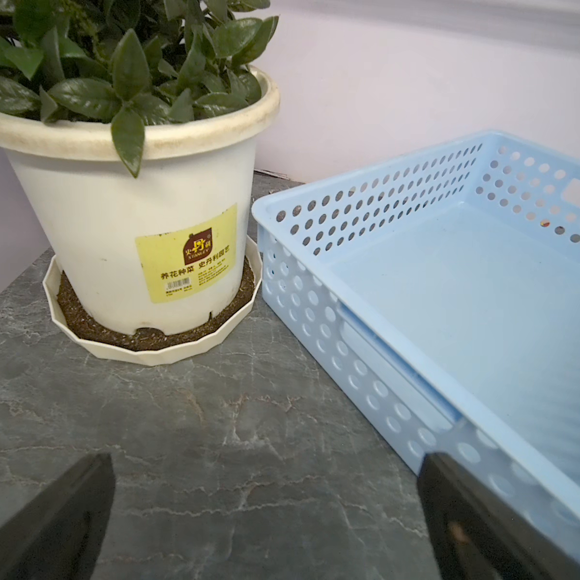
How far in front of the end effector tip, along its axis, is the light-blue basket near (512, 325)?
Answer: Around 6.6 in.
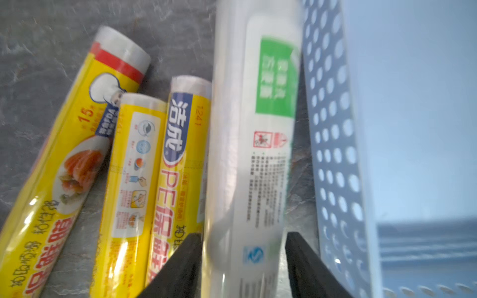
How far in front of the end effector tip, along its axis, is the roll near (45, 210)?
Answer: Around 1.3 in.
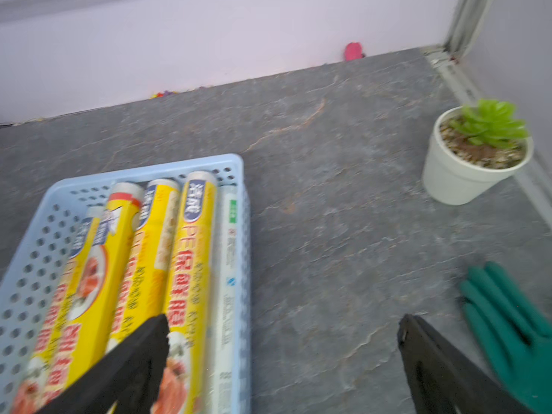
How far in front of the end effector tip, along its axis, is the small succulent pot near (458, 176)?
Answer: Around 7.8 in.
